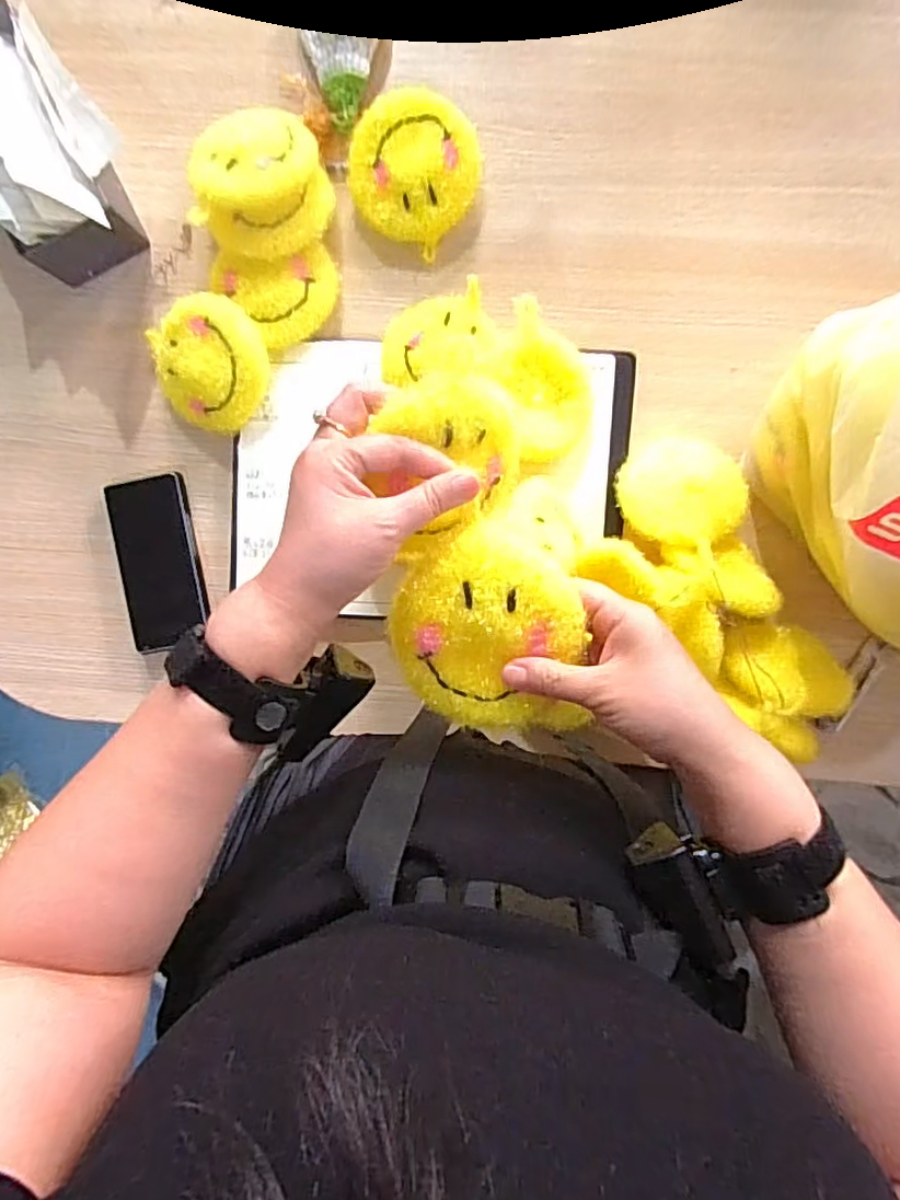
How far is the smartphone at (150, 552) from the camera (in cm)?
62.1
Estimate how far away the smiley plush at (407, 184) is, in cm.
57.5
